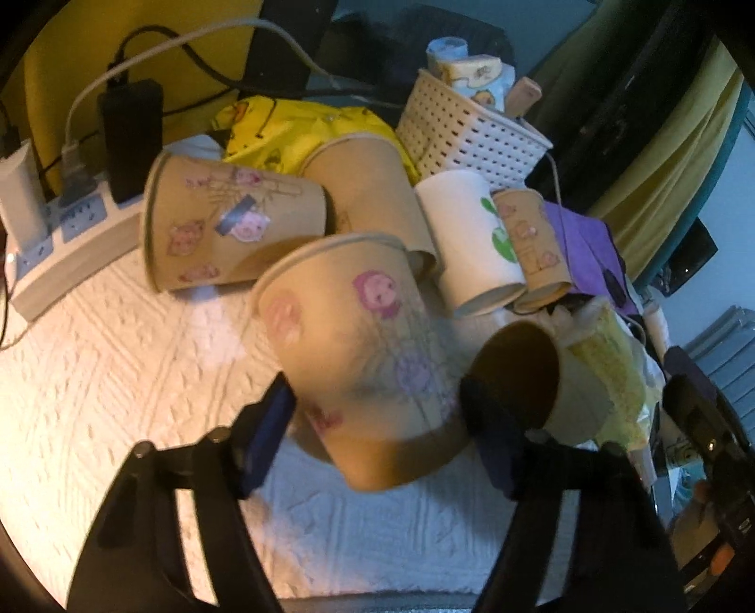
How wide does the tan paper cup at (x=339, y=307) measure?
5.5 centimeters
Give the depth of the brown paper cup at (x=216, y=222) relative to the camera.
10.5 centimeters
